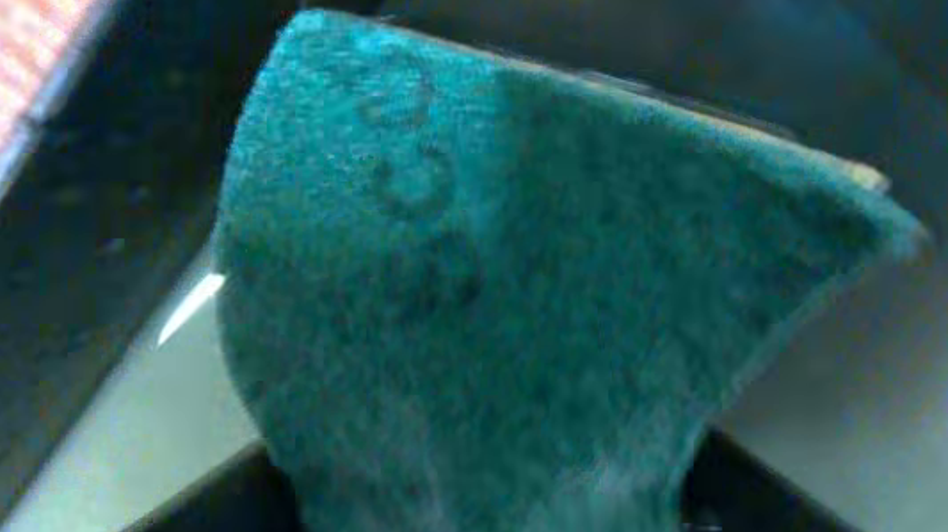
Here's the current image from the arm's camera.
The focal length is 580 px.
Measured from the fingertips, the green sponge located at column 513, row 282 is 3.9 cm away.
